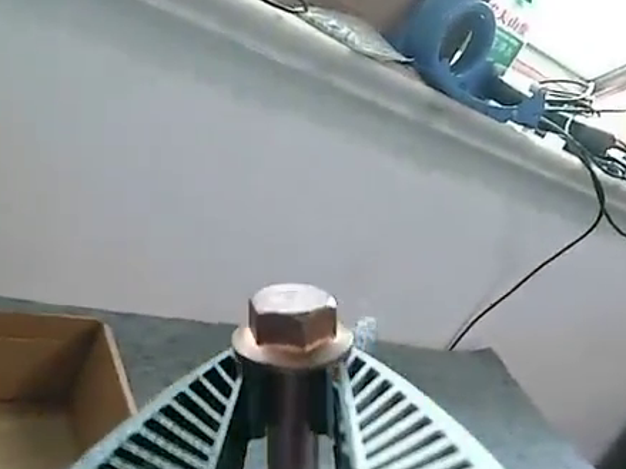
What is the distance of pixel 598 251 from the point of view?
762 millimetres

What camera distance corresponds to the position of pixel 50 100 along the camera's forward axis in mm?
403

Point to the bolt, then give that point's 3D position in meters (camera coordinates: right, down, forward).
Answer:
(294, 345), at (-0.003, 0.019, 0.111)

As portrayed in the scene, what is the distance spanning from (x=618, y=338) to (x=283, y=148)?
0.642 m

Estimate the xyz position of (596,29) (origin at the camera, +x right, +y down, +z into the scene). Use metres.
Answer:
(0.536, -0.387, 1.238)

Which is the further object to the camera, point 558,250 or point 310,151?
point 558,250

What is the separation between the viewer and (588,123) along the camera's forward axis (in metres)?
0.705

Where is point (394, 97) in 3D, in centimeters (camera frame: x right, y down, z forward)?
(6.1, -10.3, 48.8)

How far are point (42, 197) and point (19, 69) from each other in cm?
8.7

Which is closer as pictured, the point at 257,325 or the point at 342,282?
the point at 257,325

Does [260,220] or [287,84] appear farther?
[260,220]

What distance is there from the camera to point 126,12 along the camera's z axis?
39.4cm

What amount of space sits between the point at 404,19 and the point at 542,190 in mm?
250

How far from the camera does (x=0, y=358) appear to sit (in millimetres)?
358

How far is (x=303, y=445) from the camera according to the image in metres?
0.112

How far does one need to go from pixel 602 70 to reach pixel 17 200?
1.201m

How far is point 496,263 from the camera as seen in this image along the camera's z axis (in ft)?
2.261

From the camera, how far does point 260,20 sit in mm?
411
